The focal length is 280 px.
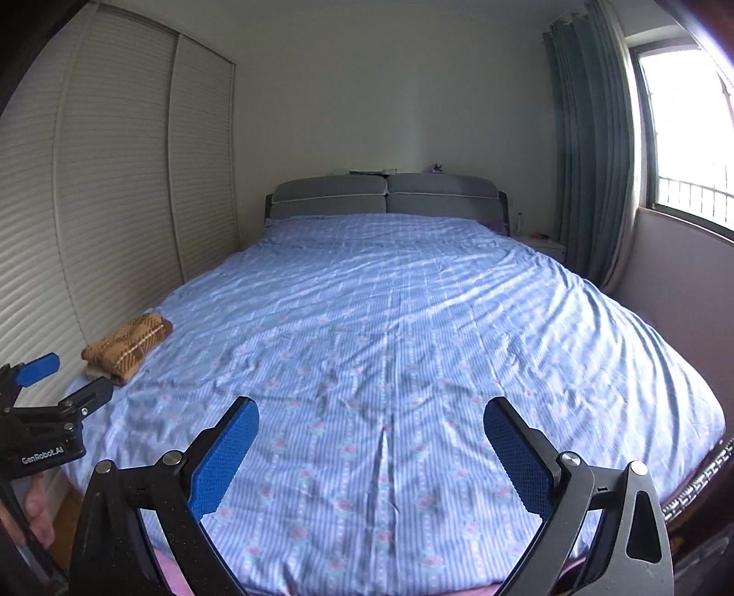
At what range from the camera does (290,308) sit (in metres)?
0.747

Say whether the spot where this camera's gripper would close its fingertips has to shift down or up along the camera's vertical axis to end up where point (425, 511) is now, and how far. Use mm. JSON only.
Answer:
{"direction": "down", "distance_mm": 201}

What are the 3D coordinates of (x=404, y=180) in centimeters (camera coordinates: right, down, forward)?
(25.5, -102.4, 196.4)

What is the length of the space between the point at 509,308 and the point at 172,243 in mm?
1909

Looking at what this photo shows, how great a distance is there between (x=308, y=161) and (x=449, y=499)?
243.7cm

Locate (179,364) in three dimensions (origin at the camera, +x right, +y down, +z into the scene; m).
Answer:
(-0.433, 0.111, 0.528)

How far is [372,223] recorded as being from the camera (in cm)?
165.1

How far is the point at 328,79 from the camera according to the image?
178.2cm

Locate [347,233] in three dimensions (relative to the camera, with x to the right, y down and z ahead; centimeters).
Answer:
(-13.7, -46.8, 156.9)

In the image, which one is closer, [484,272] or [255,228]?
[484,272]

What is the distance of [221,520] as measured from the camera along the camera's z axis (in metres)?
0.251

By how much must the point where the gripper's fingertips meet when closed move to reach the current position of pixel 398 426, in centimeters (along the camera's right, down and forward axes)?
(4.0, 13.0, 27.4)

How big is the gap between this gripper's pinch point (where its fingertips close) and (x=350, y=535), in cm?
25.2

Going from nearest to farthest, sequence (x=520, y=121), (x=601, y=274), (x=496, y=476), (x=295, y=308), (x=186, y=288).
(x=496, y=476), (x=295, y=308), (x=186, y=288), (x=601, y=274), (x=520, y=121)

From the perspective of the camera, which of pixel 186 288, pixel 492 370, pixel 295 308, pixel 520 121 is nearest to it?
pixel 492 370

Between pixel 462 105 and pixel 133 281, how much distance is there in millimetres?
2718

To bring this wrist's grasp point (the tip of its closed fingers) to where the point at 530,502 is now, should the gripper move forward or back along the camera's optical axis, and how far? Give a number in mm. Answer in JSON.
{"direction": "back", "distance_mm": 63}

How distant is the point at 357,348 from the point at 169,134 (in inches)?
75.34

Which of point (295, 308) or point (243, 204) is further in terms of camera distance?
point (243, 204)

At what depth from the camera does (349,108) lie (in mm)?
1897

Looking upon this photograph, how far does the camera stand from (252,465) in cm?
33.3

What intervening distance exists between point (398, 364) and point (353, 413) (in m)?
0.142

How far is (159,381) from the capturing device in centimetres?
47.5

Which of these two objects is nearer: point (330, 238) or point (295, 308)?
point (295, 308)

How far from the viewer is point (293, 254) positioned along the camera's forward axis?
1.308 metres

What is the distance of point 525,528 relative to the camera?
0.232 meters

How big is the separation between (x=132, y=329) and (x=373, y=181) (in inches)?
74.04
